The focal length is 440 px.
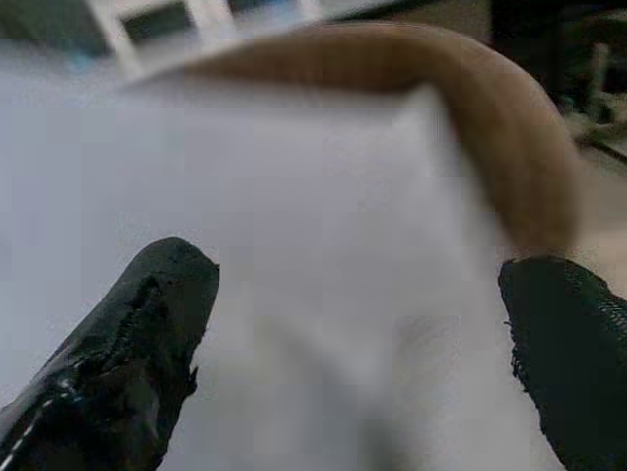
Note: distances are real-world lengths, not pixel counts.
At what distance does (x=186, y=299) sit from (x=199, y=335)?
0.41 inches

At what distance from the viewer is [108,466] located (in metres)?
0.06

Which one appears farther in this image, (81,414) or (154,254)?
(154,254)

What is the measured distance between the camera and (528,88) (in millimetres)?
568

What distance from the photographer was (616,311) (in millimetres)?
69

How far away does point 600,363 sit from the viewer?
0.223 ft

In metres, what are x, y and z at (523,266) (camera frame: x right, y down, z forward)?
(0.045, 0.007, 0.094)

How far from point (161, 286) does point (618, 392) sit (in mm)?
74

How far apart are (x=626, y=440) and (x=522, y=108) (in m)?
0.57

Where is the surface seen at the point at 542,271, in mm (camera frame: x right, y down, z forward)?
(46, 7, 87)

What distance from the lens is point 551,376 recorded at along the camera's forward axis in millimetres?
82

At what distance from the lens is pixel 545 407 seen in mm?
83

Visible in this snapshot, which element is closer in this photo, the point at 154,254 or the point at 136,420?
the point at 136,420

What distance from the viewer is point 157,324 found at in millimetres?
73

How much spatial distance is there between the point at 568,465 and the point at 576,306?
0.03 m

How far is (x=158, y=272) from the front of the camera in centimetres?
8.0

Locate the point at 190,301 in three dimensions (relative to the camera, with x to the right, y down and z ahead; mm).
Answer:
(-24, 13, 87)

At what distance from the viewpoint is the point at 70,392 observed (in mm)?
58
